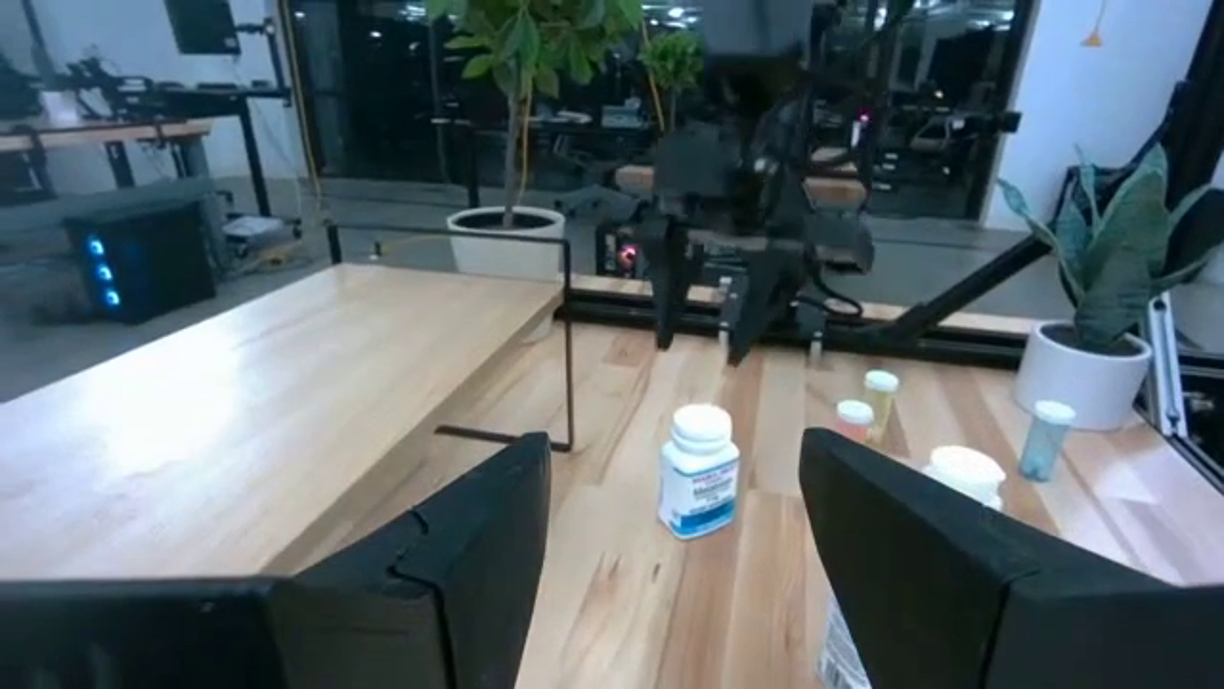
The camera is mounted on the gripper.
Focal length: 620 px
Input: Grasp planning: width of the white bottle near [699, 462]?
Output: Roughly 5.3 cm.
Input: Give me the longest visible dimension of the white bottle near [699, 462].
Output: It's 9.2 cm long.
